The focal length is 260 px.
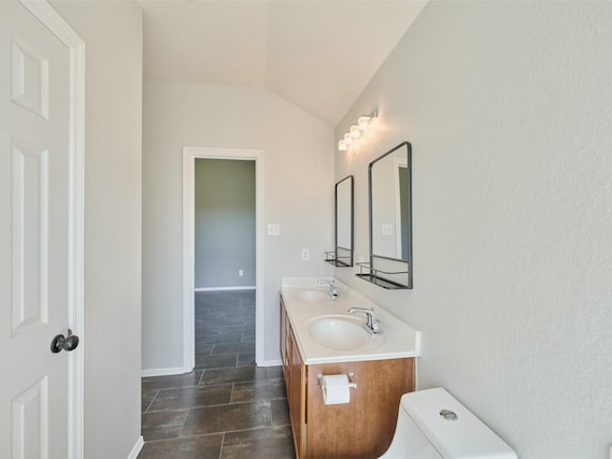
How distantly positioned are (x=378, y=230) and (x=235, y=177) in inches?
184

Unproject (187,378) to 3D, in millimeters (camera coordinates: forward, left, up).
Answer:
(2393, 1070, -1353)

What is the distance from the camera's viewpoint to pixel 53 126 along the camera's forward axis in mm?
946

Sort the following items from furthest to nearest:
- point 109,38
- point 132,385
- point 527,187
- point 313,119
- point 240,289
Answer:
1. point 240,289
2. point 313,119
3. point 132,385
4. point 109,38
5. point 527,187

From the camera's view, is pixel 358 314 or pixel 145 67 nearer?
pixel 358 314

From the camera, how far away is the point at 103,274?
125 centimetres

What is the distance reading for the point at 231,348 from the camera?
9.79 ft

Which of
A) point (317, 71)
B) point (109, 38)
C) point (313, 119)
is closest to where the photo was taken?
point (109, 38)

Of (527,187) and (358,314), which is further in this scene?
(358,314)

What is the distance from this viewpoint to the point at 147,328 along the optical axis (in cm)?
244

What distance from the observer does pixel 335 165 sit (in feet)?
8.87

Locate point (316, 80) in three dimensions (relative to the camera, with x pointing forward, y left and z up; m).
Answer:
(2.14, -0.09, 1.22)

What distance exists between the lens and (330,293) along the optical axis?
2366 millimetres

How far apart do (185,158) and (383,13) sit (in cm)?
197

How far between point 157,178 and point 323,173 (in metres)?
1.58

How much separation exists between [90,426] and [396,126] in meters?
2.08

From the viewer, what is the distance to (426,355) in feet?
3.95

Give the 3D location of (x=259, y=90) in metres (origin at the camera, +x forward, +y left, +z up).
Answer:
(2.61, 0.46, 1.37)

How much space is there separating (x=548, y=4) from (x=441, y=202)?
2.10 feet

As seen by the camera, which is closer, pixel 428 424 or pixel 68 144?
pixel 428 424

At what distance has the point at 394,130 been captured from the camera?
4.96 feet

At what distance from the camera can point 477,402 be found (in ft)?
2.96

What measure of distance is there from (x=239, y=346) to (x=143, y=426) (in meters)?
1.27
